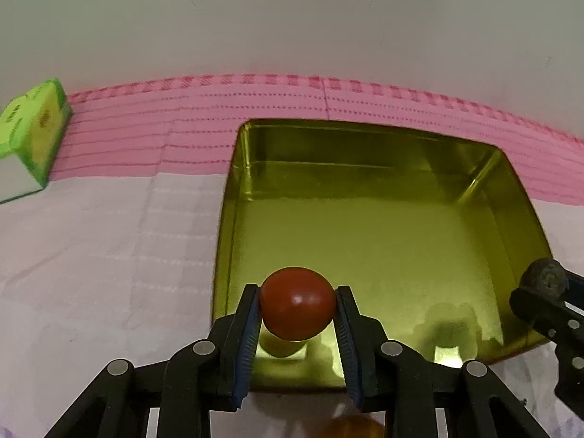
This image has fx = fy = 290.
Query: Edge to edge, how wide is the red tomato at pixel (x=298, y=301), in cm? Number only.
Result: 3
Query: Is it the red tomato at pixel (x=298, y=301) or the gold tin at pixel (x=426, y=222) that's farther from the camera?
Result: gold tin
